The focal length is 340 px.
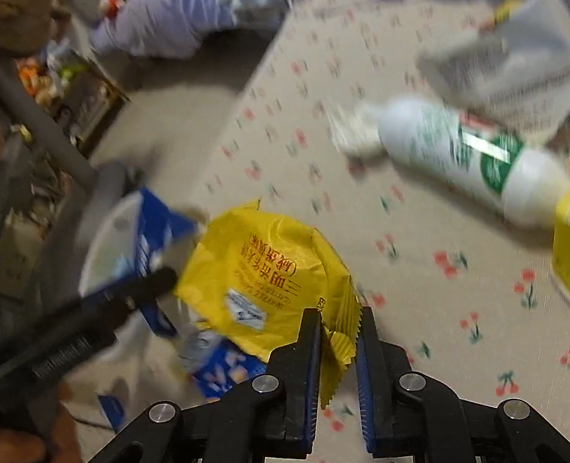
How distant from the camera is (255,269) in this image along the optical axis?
0.447ft

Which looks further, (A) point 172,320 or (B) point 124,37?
(B) point 124,37

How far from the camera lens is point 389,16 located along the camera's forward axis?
0.254 meters

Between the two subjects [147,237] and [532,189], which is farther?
[147,237]

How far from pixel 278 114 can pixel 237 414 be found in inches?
9.67

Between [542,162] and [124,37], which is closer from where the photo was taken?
[542,162]

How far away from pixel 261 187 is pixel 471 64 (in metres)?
0.164

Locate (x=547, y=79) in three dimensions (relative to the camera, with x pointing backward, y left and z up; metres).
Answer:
(-0.123, -0.132, 0.081)

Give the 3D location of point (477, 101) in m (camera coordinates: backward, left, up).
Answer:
(-0.157, -0.105, 0.074)

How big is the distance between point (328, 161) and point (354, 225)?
0.054 m

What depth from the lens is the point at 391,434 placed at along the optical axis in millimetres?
61

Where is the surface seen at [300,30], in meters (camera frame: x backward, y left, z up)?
(-0.315, -0.009, 0.213)

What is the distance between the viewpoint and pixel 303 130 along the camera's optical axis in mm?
247

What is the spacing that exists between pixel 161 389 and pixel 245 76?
0.926m

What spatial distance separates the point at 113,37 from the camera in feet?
3.634

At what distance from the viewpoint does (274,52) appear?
12.67 inches

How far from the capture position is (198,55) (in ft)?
4.097

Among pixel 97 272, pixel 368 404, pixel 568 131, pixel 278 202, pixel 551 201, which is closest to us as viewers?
pixel 368 404

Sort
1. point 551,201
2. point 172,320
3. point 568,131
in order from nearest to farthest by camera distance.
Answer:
point 551,201 → point 568,131 → point 172,320

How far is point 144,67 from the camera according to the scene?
1.621 metres

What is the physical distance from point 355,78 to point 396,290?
0.555 ft

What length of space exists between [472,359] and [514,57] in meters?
0.160

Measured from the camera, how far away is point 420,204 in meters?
0.175
